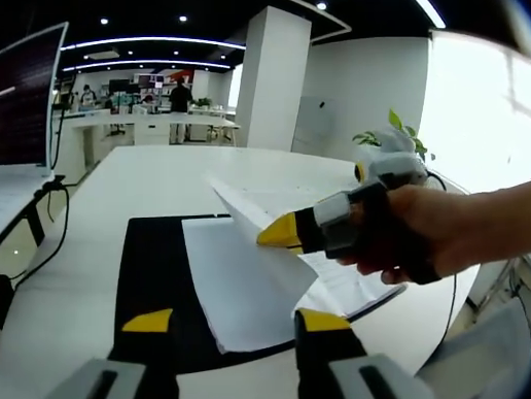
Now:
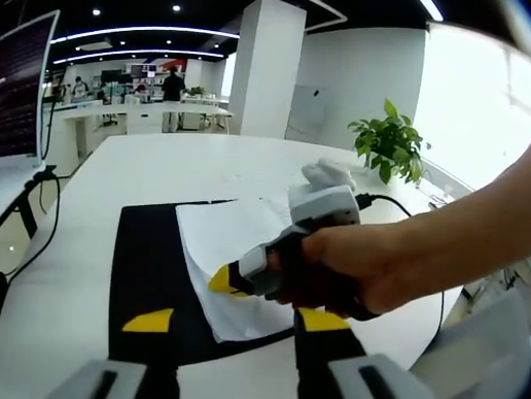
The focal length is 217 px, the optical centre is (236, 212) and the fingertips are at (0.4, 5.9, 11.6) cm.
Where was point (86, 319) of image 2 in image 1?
[93, 325]
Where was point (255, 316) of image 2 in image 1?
[257, 329]
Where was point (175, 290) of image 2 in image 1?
[180, 302]
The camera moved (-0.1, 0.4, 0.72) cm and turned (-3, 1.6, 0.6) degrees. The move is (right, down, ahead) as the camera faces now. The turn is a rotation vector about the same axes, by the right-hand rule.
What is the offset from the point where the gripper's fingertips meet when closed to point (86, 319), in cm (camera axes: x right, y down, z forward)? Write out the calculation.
Same point in image 1: (93, 325)
Lens distortion: too large to triangulate
Depth ~ 18.9 cm
Right of the camera ~ -17.8 cm
Down from the camera ~ 12.7 cm
Offset = (right, down, depth) - fingertips = (-17.8, 12.7, 18.9) - (0.4, 5.9, 11.6) = (-18.2, 6.8, 7.3) cm
Between the fingers? no
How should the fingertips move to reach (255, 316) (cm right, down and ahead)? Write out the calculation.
Same point in image 1: (257, 329)
Lens distortion: too large to triangulate
Depth ~ 23.5 cm
Right of the camera ~ 2.2 cm
Down from the camera ~ 12.4 cm
Offset = (right, down, depth) - fingertips = (2.2, 12.4, 23.5) - (0.4, 5.9, 11.6) = (1.8, 6.5, 11.9) cm
Between the fingers? no
